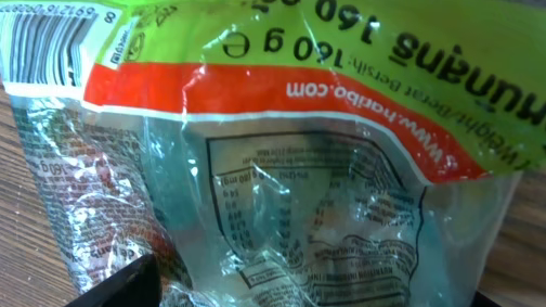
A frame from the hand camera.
Tell me the distance from the viewpoint to the point at (398, 177). In m, please.
0.072 meters
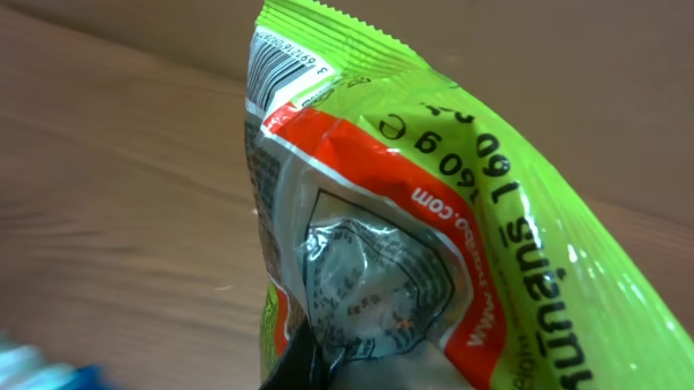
Tell me the distance from the viewpoint to the point at (389, 310). In m, please.
0.073 meters
